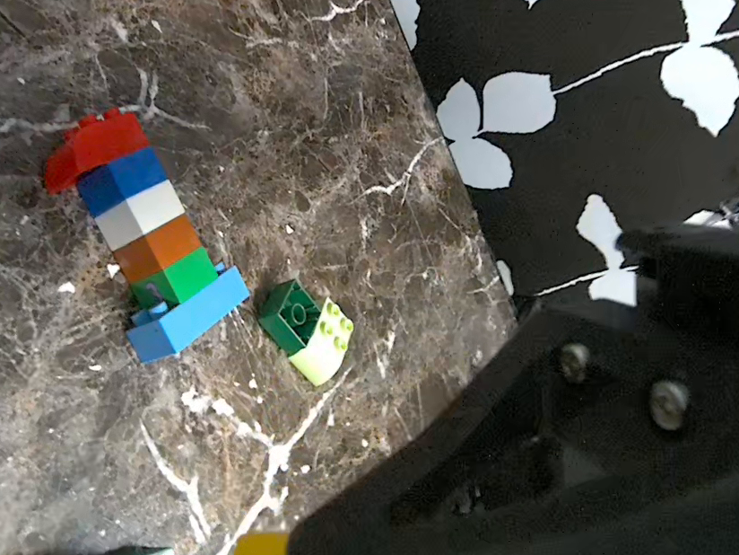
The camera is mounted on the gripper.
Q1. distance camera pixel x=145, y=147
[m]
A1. 0.318 meters

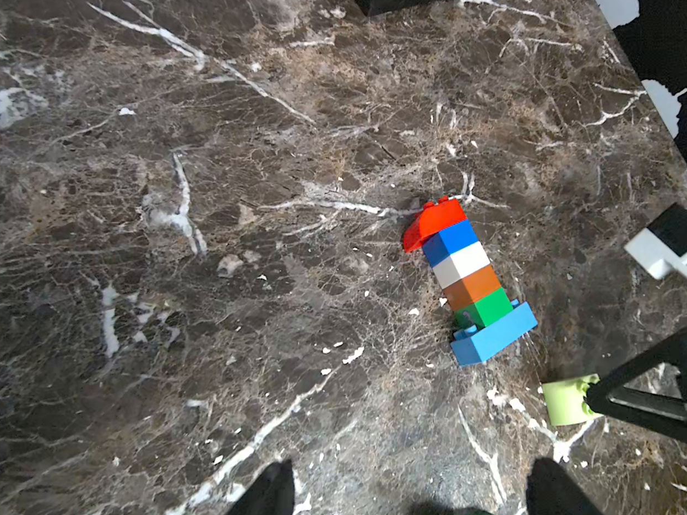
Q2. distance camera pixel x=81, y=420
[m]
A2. 0.223 meters

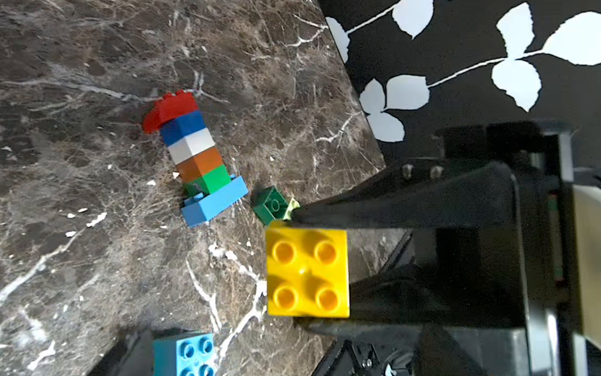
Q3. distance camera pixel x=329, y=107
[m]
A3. 0.628 meters

